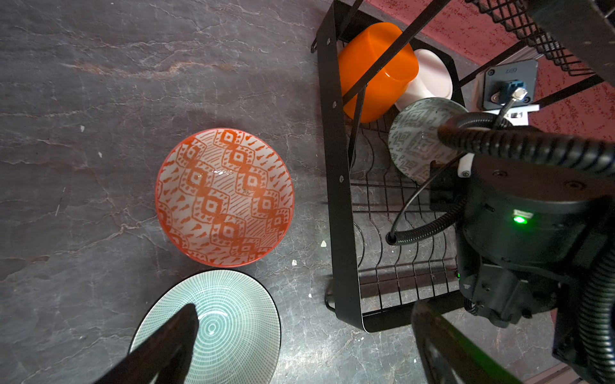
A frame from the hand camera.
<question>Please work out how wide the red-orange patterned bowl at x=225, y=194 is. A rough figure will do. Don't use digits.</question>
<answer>five inches</answer>
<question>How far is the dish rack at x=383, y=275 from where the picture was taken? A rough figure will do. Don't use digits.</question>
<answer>thirteen inches</answer>
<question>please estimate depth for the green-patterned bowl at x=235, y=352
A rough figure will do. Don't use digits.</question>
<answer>eight inches</answer>
